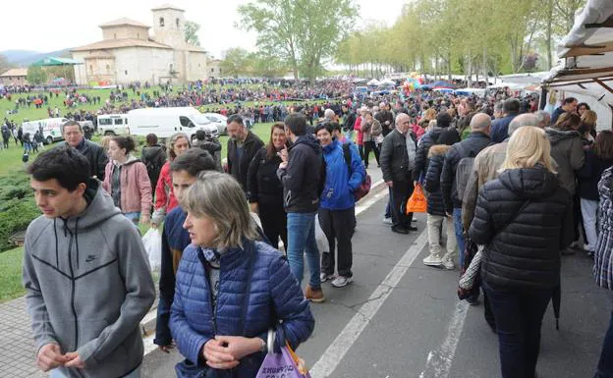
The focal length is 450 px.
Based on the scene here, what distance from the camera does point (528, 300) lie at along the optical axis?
2.91 metres

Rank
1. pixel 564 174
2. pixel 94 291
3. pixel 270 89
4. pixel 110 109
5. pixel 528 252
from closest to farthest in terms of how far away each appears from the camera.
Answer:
pixel 94 291, pixel 528 252, pixel 564 174, pixel 110 109, pixel 270 89

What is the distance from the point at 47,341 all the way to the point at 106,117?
36676mm

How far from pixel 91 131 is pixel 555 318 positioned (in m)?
34.8

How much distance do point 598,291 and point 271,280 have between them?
4391 mm

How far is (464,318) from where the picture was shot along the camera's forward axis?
430 centimetres

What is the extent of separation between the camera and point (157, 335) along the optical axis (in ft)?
7.76

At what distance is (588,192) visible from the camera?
568 centimetres

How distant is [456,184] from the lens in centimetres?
476

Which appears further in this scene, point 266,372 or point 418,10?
point 418,10

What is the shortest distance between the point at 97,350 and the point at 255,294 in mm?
880

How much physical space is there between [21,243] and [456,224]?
8.18 m

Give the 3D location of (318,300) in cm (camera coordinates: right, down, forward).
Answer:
(13, 117, 473)

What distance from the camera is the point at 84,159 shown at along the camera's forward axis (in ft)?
7.48

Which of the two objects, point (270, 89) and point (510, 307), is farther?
point (270, 89)

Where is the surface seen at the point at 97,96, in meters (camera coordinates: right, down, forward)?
(-26.92, -11.91, 58.34)

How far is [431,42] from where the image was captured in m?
47.3

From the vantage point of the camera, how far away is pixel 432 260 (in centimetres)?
571

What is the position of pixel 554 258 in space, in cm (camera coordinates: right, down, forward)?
(156, 44, 285)

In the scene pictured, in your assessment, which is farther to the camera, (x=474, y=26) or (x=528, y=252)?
(x=474, y=26)

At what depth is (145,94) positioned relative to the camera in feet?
184

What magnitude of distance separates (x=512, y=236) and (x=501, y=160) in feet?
3.86

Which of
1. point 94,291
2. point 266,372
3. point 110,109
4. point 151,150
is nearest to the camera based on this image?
point 266,372
